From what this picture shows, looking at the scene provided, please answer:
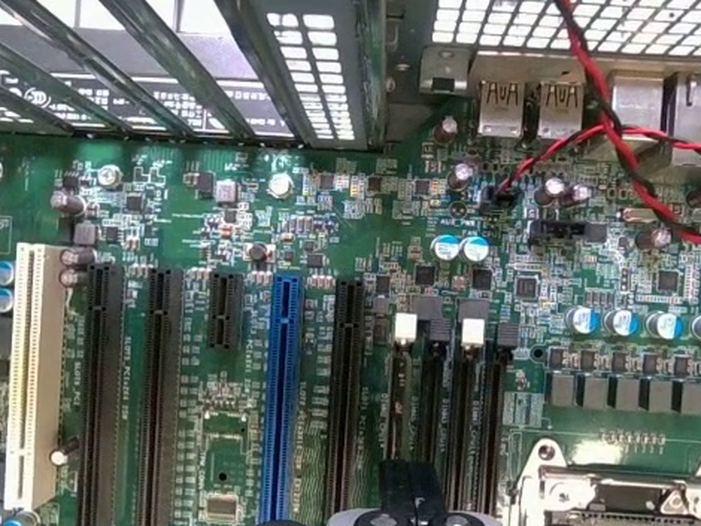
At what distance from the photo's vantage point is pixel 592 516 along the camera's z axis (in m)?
0.18

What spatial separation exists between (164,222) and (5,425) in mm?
90

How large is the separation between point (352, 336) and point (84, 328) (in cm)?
9.2

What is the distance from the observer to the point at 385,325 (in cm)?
19.4

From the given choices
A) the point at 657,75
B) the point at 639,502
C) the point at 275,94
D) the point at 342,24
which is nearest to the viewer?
the point at 342,24

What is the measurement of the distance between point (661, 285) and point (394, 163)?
3.80 inches

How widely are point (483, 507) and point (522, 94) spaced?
0.13 meters

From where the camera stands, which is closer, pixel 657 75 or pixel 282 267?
pixel 657 75

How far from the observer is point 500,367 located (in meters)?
0.19

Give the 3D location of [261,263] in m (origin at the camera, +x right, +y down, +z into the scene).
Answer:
(-0.030, 0.000, 0.198)

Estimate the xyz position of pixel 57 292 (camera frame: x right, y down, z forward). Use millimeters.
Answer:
(-97, 10, 193)

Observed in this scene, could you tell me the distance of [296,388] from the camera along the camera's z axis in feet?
0.63

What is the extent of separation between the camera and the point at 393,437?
0.19 m

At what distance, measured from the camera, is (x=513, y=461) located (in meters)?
0.19

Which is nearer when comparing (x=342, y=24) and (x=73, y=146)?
(x=342, y=24)

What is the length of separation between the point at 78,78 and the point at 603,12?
0.13 meters

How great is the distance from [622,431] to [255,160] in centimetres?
15.2

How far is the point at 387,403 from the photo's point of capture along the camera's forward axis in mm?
193

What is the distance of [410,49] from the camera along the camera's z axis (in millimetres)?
165

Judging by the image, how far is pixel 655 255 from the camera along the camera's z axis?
191mm

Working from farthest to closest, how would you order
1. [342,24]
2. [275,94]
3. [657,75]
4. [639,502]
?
1. [639,502]
2. [657,75]
3. [275,94]
4. [342,24]

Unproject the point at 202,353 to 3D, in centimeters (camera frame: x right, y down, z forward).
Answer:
(-5.0, 3.1, 19.8)
